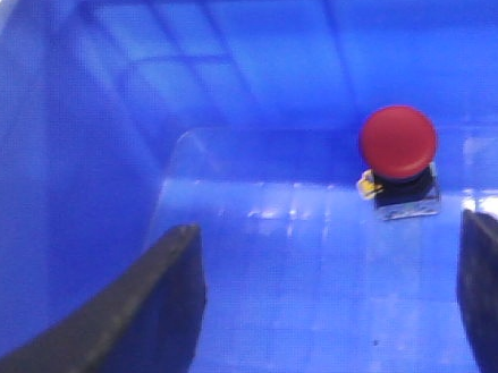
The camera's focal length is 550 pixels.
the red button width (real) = 3.6 cm
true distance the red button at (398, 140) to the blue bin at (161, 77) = 15.3 cm
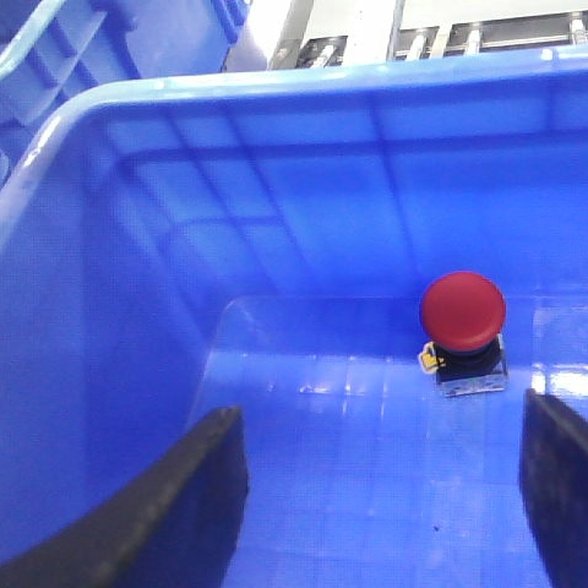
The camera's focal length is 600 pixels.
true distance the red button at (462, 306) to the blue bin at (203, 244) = 15.5 cm
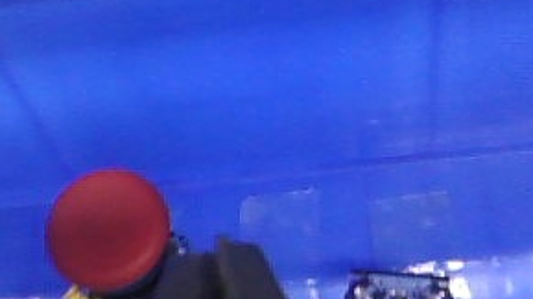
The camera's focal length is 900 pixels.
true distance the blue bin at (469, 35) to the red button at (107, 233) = 12.3 cm
